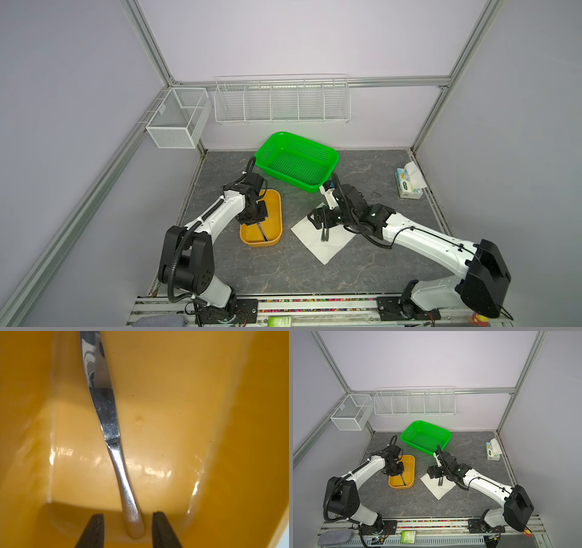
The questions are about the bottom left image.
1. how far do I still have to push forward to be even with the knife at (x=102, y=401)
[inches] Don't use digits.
Three inches.
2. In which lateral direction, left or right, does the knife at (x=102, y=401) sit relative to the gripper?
Left.
